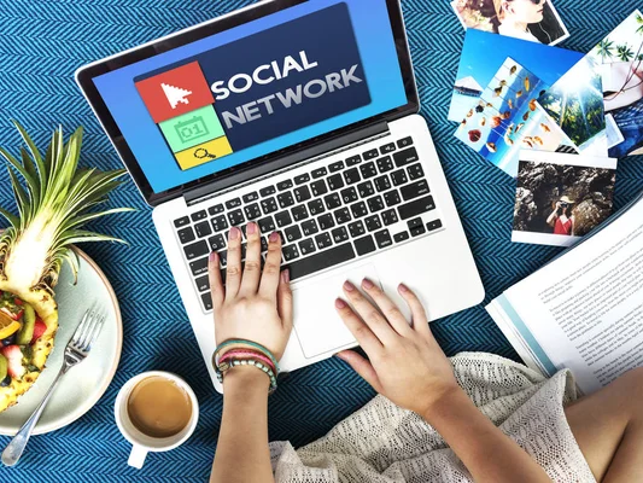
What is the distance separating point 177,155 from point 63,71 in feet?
0.88

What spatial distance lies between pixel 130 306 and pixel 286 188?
313 mm

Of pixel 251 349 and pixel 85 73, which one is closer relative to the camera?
pixel 85 73

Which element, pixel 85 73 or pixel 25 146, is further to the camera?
pixel 25 146

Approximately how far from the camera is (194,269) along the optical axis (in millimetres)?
870

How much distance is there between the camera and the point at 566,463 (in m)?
0.75

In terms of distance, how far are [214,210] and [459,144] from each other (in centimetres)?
40

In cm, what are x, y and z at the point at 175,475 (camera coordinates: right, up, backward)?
(-23, -37, -92)

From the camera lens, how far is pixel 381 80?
82cm

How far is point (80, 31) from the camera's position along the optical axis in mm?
924

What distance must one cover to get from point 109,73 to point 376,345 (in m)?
0.52

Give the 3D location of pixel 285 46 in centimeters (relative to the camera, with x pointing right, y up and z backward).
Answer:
(-5, 25, -76)

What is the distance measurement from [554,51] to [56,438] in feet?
3.24

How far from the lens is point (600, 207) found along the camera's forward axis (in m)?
0.91

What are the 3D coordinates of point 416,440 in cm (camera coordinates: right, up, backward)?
(15, -31, -90)

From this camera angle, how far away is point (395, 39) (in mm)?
774

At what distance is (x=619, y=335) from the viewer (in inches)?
34.9

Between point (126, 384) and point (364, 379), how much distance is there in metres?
0.36

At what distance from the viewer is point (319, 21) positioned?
0.74m

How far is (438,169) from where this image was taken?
864mm
